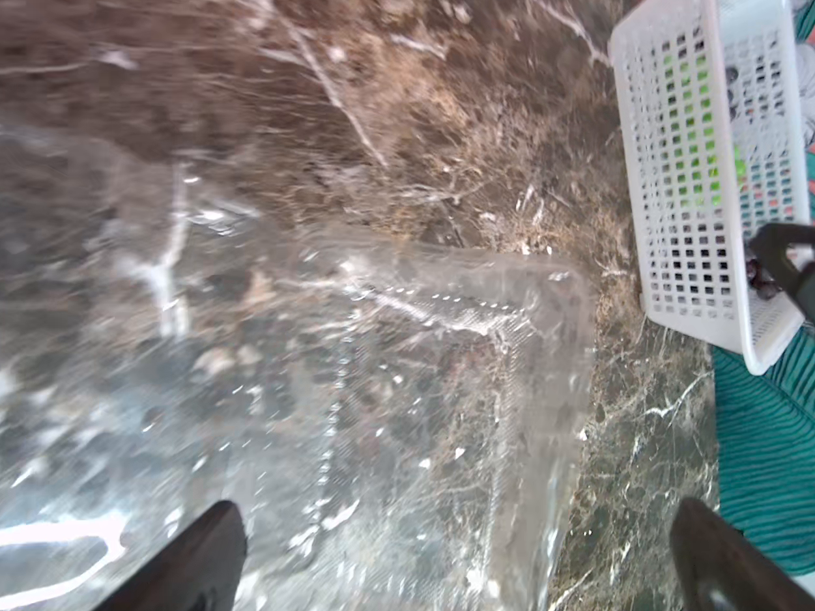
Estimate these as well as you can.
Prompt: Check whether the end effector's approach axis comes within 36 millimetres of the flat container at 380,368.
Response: No

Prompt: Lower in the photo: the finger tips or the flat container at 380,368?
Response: The finger tips

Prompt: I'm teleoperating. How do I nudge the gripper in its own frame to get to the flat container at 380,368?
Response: 41 millimetres left, 69 millimetres down and 137 millimetres forward

